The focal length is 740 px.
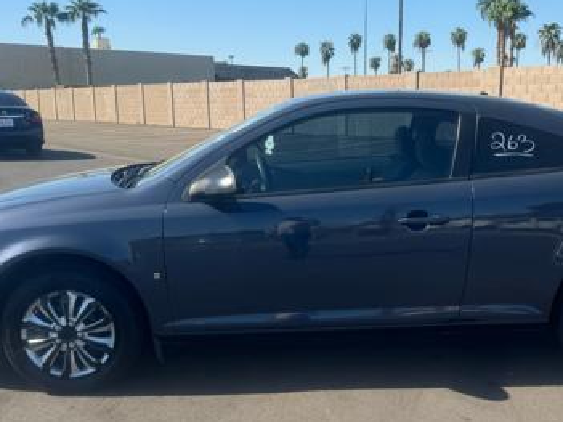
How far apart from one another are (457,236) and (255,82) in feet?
105

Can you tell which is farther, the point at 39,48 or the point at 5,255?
the point at 39,48

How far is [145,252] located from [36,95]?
59.1 meters

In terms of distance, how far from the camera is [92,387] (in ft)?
14.1

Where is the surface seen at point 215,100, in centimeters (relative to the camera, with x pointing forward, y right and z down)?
(3772, -321, -549)

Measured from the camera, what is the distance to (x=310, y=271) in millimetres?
4091

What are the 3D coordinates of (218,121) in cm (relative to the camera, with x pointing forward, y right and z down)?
(3784, -306, -447)

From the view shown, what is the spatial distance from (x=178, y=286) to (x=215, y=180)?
2.05 feet

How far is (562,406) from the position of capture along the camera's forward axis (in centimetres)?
387

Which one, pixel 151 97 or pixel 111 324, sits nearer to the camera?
pixel 111 324

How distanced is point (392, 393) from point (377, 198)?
111 centimetres

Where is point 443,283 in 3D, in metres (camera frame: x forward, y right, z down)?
(4.11, 0.92, 0.41)

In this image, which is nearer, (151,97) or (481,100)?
(481,100)

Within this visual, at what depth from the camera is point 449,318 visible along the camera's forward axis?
417 centimetres

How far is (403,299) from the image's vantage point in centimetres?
414

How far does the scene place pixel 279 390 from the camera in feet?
13.8

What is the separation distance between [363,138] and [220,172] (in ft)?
2.80

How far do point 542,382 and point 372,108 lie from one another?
1904mm

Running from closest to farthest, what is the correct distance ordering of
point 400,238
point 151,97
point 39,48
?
point 400,238
point 151,97
point 39,48

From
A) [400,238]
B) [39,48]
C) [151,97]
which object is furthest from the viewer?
[39,48]

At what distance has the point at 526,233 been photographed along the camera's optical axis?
4067 millimetres

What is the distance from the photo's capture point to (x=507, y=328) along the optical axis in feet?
14.2

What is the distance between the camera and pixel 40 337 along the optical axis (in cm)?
429
